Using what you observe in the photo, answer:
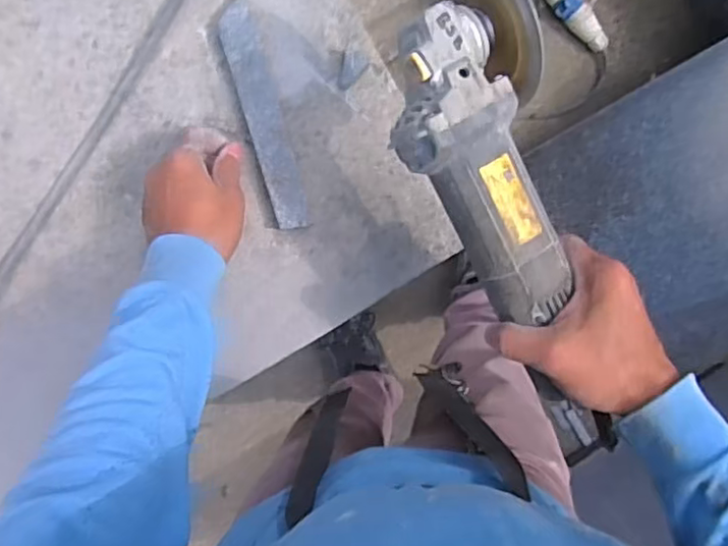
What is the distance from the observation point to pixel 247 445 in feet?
4.405

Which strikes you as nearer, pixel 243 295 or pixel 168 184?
pixel 168 184

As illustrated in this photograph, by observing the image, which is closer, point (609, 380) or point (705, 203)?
point (609, 380)

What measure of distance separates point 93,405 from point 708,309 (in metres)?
1.230

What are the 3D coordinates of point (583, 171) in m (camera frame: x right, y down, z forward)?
(0.424, -0.195, 1.272)

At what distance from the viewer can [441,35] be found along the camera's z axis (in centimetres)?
38.9

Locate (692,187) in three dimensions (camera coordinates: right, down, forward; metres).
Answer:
(0.607, -0.157, 1.216)

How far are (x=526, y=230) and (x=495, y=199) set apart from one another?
0.029 metres

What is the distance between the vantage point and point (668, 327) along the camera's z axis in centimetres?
135.6

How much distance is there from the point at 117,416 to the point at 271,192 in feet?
0.797

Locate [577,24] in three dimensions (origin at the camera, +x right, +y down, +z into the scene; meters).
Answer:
(0.416, -0.482, 1.281)

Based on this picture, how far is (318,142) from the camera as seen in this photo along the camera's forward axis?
1.906ft

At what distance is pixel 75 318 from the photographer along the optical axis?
1.929ft

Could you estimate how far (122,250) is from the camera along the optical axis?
1.920 feet

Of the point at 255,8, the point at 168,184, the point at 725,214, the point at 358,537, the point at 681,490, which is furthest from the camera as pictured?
the point at 725,214

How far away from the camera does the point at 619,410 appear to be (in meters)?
0.403

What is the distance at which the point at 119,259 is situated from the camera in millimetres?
586

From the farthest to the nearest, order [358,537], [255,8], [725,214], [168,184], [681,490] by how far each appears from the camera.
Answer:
[725,214], [255,8], [168,184], [681,490], [358,537]

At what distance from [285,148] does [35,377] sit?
1.000ft

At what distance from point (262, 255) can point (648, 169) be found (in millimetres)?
910

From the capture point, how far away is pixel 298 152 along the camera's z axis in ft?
1.909

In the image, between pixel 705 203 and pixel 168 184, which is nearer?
pixel 168 184

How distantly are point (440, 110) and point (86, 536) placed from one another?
0.982ft
